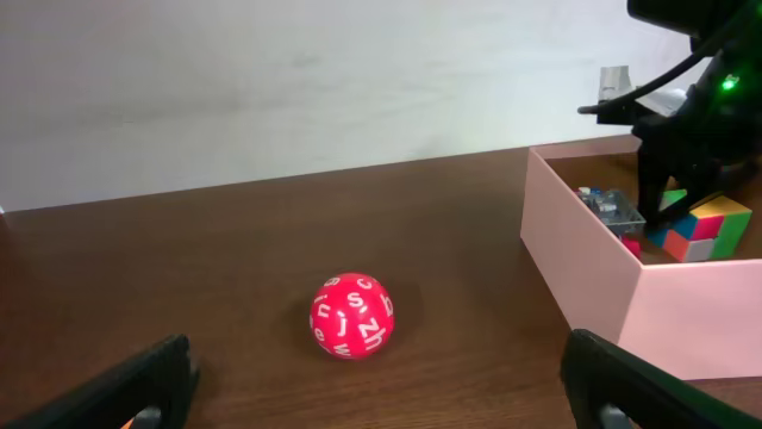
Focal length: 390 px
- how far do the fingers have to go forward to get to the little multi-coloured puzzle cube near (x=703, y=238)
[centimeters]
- Approx. 23.5 cm.
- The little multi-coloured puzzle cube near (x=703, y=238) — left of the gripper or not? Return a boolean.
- false
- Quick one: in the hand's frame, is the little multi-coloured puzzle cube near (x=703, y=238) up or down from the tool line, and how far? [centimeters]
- 10.1 cm down.
